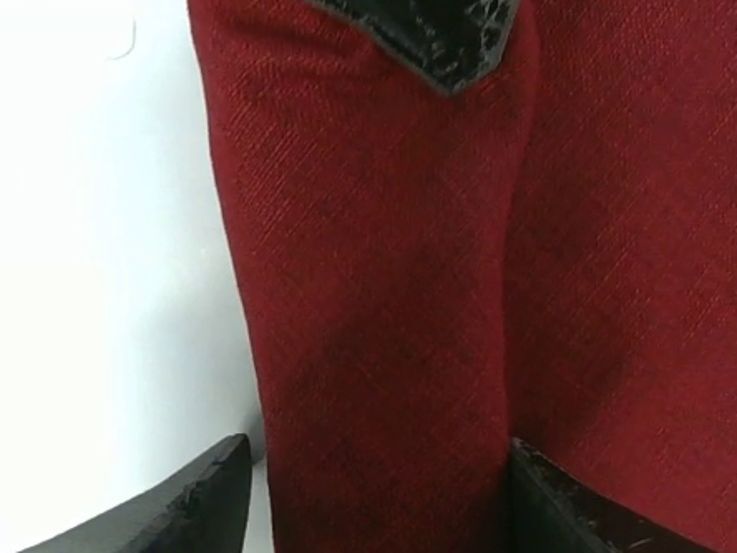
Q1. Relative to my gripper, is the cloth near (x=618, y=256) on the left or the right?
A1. Right

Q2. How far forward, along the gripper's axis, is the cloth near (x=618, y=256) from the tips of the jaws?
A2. 3.5 centimetres

